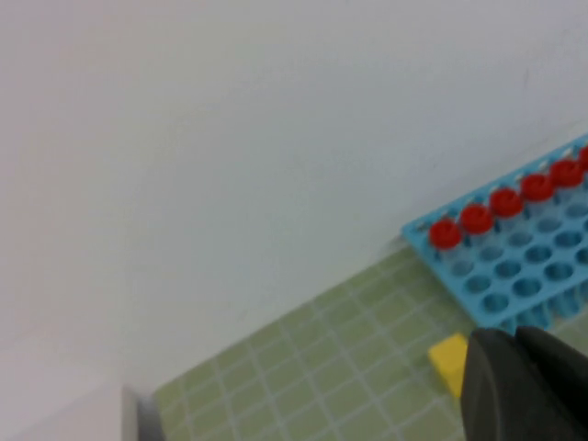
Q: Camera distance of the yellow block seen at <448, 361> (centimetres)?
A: 55
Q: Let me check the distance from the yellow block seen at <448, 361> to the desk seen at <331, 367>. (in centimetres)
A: 16
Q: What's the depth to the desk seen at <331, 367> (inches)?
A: 26
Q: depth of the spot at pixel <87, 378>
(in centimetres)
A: 71
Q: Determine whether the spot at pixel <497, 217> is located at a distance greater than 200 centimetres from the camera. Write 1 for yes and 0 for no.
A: 0
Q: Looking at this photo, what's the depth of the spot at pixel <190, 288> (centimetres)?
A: 69
